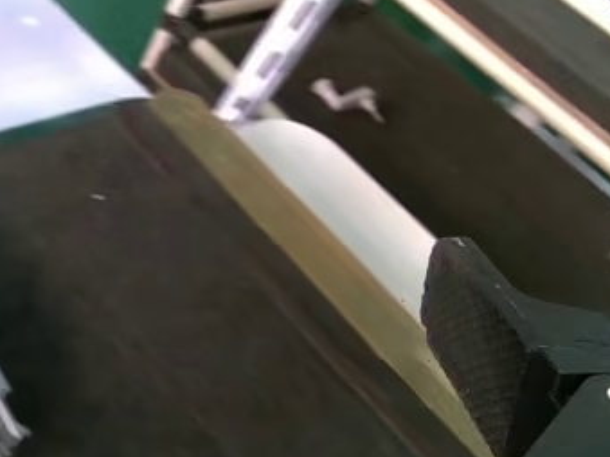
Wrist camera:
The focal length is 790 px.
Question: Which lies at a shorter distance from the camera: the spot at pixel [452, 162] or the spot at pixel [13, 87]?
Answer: the spot at pixel [13, 87]

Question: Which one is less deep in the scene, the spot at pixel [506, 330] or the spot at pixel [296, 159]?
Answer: the spot at pixel [506, 330]

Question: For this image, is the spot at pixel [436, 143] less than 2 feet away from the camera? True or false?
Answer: false

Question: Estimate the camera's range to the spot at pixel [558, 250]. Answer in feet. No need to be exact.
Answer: 5 feet

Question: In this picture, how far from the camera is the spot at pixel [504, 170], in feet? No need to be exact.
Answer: 5 feet

